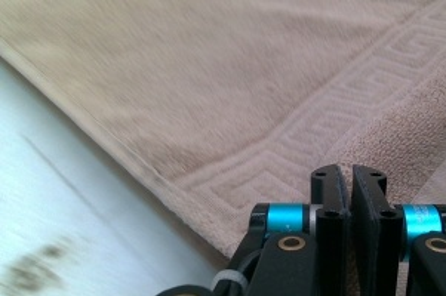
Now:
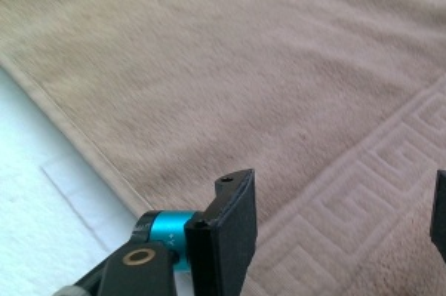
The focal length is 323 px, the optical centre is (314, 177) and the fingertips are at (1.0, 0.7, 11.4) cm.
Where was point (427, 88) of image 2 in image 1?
[402, 23]
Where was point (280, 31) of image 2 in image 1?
out of view
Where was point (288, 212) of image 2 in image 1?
[256, 148]
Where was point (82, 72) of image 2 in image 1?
[55, 41]
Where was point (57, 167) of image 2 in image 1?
[37, 132]
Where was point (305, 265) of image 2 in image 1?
[273, 185]
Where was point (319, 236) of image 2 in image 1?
[286, 162]
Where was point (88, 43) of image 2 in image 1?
[60, 15]
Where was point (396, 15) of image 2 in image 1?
out of view
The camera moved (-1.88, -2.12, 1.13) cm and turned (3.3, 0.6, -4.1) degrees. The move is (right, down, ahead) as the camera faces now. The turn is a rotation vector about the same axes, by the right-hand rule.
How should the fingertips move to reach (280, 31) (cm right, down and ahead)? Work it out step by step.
In image 1: out of view, so can't triangulate
Depth ≈ 26.6 cm
Right of the camera = (x - centre x) × depth / focal length = (280 - 314) × 26.6 / 323 = -2.8 cm
Down from the camera = (y - centre y) × depth / focal length = (31 - 177) × 26.6 / 323 = -12.0 cm
From the fingertips = (right, down, depth) - fingertips = (-2.8, -12.0, 26.6) - (1.0, 0.7, 11.4) = (-3.8, -12.7, 15.2) cm
Would the fingertips close on that exact spot? no
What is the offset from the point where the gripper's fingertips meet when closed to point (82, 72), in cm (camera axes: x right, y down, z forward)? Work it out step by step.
In image 1: (55, 41)
Lens distortion: small
Corrected for the turn = (55, 41) rotated by (-3.3, -0.6, 4.1) degrees = (65, 44)
Disparity in y = 44 - 72 = -28 px
Pixels from centre = 44 - 177 = -133 px
Depth = (focal length × move down - pixels from centre × move ahead) / disparity = (323 × (-2.12) - (-133) × 1.13) / (-28) = (-684.76 - (-150.29)) / (-28) = -534.47 / (-28) = 19.1 cm
Right of the camera ≈ -13.9 cm
Down from the camera ≈ -6.3 cm
From the fingertips = (right, down, depth) - fingertips = (-13.9, -6.3, 19.1) - (1.0, 0.7, 11.4) = (-14.9, -7.0, 7.7) cm
Would the fingertips close on that exact spot? no
